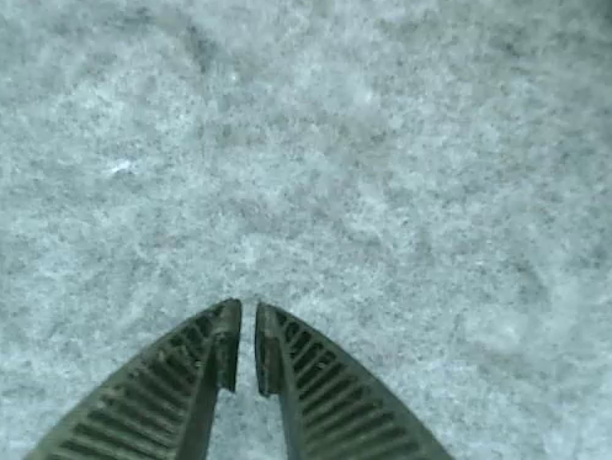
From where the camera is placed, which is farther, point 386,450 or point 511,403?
point 511,403

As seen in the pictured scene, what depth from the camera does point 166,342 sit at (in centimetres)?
10.8

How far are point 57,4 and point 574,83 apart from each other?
137 mm

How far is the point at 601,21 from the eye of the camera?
144 millimetres

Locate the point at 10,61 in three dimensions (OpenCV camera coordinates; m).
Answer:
(-0.078, -0.045, 0.144)

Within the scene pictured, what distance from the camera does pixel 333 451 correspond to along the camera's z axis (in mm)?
86

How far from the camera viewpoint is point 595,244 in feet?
0.45

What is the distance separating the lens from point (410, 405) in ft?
0.44

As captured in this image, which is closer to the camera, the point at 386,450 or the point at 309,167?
the point at 386,450

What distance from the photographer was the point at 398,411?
94 millimetres

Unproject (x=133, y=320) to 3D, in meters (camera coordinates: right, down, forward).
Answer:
(-0.042, 0.022, 0.136)

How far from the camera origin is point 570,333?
5.34 inches

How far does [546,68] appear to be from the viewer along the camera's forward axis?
0.14 m

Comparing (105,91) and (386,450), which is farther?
(105,91)

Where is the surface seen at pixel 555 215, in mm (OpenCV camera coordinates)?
(61, -4, 139)

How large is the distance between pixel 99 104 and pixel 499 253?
108 mm

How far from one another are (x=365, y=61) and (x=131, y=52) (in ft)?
0.20

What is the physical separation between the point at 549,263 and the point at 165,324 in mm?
95

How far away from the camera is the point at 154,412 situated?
9.2 cm

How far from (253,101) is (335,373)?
0.07 m

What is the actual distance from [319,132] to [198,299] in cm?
5.2
